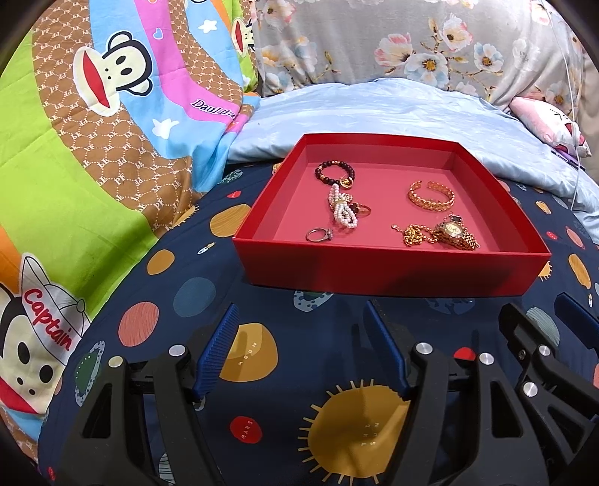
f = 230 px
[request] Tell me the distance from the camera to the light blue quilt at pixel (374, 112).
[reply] about 463 millimeters
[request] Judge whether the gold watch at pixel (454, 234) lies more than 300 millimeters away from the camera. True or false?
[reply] false
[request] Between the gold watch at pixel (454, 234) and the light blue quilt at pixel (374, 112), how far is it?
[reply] about 422 millimeters
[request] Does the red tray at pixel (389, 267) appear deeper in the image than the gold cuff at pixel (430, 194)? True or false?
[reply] false
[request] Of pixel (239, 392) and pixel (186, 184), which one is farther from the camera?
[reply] pixel (186, 184)
